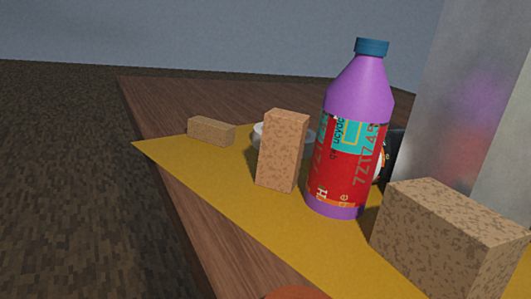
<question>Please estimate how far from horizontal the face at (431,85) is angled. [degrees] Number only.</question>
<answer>90</answer>
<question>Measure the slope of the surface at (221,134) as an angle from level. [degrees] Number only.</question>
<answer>90</answer>
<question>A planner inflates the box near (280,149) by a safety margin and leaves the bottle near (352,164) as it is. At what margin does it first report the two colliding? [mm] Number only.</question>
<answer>14</answer>
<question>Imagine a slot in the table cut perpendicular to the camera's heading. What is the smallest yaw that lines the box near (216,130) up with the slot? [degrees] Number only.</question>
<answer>25</answer>
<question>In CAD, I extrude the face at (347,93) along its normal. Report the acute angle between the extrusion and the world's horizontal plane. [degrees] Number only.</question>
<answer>31</answer>
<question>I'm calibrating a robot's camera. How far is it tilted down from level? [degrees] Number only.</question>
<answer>21</answer>
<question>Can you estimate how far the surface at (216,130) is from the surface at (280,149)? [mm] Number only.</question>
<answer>140</answer>
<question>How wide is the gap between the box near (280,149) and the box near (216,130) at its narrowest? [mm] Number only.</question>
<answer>87</answer>
